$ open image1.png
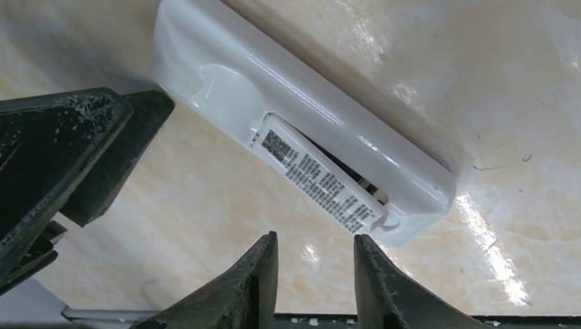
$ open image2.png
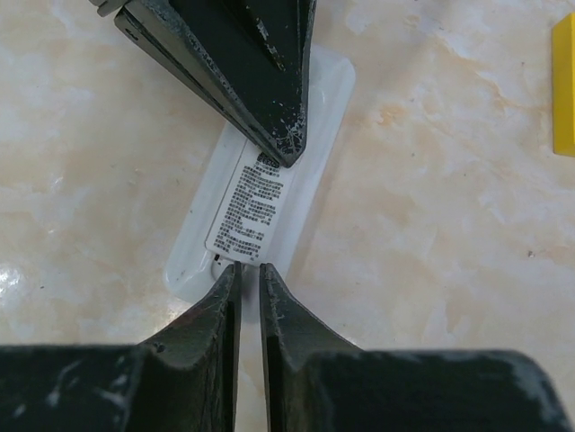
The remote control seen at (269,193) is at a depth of 0.17 m.
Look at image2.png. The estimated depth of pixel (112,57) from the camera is 0.19 m.
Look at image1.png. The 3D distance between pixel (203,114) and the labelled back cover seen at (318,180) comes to 0.06 m.
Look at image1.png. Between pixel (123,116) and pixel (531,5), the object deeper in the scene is pixel (123,116).
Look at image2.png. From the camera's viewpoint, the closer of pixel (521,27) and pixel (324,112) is pixel (324,112).
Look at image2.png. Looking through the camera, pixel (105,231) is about 0.17 m away.
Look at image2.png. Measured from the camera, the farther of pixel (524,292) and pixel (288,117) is pixel (524,292).
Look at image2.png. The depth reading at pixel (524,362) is 0.04 m.
